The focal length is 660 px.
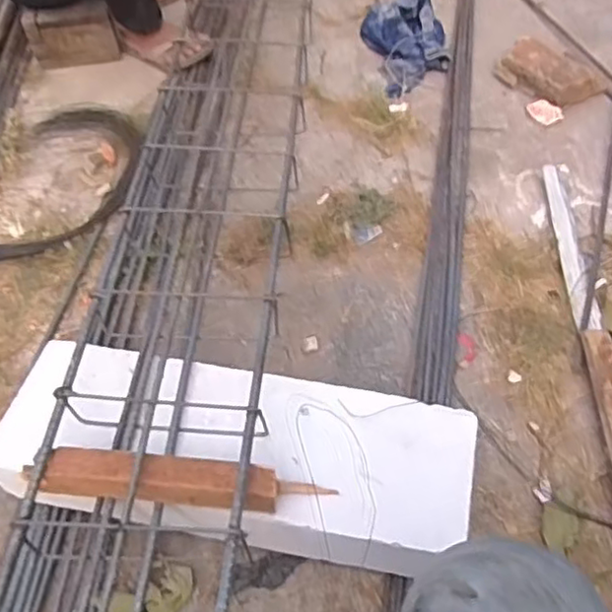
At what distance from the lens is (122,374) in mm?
866

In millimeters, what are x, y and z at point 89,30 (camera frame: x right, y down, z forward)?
(-445, -565, 1422)

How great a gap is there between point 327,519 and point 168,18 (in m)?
1.153

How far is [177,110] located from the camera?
1316 millimetres

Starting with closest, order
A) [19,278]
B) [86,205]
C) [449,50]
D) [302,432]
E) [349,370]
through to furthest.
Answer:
1. [302,432]
2. [349,370]
3. [19,278]
4. [86,205]
5. [449,50]

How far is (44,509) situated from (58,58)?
101.0 cm

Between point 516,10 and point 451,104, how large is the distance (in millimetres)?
366

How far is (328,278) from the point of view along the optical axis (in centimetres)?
110.8

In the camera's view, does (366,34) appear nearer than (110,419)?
No

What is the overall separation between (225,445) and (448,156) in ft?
2.366

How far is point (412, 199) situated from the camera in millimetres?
1202

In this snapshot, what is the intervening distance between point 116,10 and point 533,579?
1.347 metres

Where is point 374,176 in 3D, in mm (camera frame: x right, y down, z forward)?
(129, -241, 1250)

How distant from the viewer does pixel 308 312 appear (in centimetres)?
106.6

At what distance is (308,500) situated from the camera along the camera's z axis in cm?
74.8

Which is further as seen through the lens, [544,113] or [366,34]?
[366,34]

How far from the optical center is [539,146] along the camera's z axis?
4.124ft

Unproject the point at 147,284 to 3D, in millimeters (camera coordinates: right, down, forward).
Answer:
(-256, -33, 1087)

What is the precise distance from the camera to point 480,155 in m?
1.260

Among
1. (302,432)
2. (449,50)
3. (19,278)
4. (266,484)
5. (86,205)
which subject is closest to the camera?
(266,484)

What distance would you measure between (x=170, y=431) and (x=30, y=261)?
50.4 centimetres

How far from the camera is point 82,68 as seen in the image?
1488 mm

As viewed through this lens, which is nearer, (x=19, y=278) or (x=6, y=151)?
(x=19, y=278)
